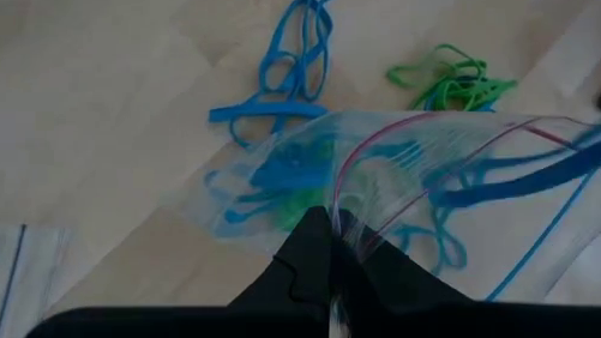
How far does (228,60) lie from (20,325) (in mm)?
197

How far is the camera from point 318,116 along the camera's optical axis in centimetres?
26.8

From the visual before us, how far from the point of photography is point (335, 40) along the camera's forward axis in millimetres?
279

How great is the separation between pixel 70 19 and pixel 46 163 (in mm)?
88

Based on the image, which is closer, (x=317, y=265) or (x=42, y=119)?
(x=317, y=265)

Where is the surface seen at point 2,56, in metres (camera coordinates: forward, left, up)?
(0.216, 0.173, 0.065)

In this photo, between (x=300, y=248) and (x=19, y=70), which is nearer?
(x=300, y=248)

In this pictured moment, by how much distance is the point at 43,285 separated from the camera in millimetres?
217

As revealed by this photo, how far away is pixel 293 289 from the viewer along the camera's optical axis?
0.204 feet

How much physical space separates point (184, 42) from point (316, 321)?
9.58 inches

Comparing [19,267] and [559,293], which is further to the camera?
[559,293]

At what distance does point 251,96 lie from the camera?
25.9 cm

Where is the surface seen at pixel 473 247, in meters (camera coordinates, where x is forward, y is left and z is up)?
(0.308, -0.134, -0.061)

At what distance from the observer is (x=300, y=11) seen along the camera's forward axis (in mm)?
271

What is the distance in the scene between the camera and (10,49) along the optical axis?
0.714 feet

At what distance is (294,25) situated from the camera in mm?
270

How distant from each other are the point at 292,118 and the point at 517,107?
196 mm

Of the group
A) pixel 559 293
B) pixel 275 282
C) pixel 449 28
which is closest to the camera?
pixel 275 282

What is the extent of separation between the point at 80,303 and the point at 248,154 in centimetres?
13.4

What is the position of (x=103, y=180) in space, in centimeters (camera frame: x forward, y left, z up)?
(23.1, 11.9, -0.7)

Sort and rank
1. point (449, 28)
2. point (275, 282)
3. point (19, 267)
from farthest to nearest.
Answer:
point (449, 28), point (19, 267), point (275, 282)

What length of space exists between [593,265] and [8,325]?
434 millimetres

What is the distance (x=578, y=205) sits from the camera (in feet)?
1.120
